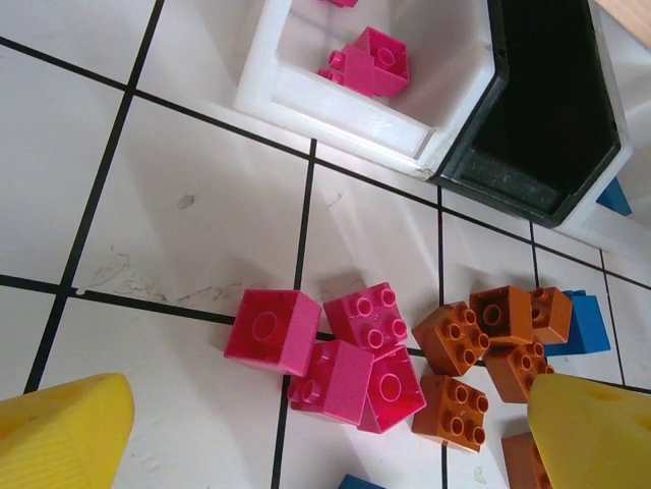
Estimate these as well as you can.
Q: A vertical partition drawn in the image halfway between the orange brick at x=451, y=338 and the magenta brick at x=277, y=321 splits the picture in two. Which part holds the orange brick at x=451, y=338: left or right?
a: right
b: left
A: a
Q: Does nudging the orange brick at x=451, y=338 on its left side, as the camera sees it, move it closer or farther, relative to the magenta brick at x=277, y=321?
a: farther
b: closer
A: a
